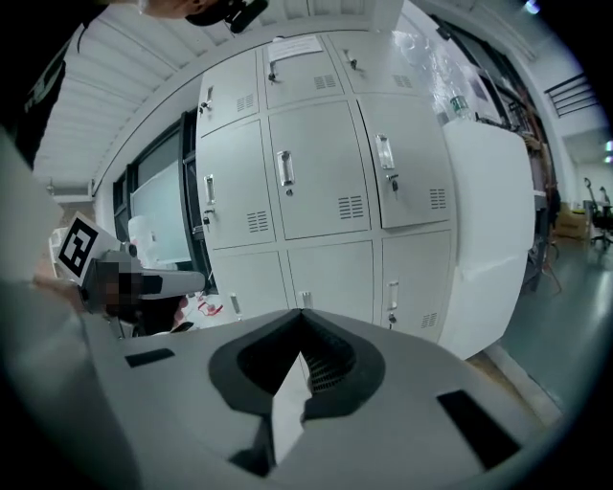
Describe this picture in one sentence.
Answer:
A fisheye view from a gripper shows a bank of grey metal lockers in a bright room, with a second device carrying a black-and-white marker on the left.
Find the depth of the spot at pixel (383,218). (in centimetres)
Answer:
Roughly 38.2 centimetres.
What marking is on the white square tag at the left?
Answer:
It has a black-and-white blocky pattern, like a fiducial marker.
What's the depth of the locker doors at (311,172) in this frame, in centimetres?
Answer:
Roughly 39.6 centimetres.
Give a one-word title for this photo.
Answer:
Lockers
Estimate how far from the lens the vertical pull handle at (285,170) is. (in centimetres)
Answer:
Roughly 40.5 centimetres.
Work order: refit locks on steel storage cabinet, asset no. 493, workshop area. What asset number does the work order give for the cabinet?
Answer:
Asset no. 493
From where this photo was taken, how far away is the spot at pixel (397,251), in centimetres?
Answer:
Roughly 39.5 centimetres.
